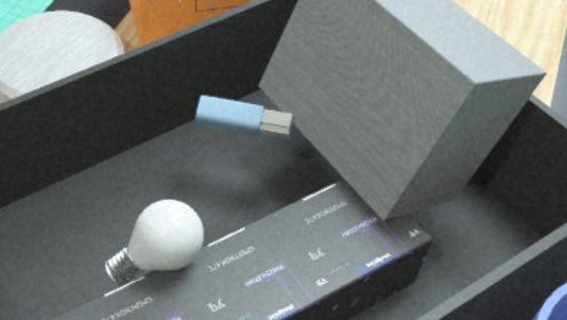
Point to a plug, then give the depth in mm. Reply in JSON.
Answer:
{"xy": [242, 118], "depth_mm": 396}

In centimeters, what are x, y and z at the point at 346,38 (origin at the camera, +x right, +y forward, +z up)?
(2.9, 37.2, 5.9)

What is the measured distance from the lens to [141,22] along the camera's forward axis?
1.580ft

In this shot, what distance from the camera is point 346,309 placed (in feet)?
1.238

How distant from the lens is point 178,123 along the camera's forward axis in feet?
1.505

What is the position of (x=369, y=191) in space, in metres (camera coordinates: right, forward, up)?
(0.040, 0.376, -0.015)

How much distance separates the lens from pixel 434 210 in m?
0.441

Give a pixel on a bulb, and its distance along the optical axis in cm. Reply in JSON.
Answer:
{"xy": [159, 242], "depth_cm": 32.9}

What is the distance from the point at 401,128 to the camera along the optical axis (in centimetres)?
35.7

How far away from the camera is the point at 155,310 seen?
33.6 centimetres

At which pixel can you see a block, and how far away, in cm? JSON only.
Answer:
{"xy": [395, 81], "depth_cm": 35.5}

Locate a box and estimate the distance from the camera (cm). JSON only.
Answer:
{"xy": [224, 313], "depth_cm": 33.9}

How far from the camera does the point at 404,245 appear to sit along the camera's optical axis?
373mm

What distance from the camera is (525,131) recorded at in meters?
0.411
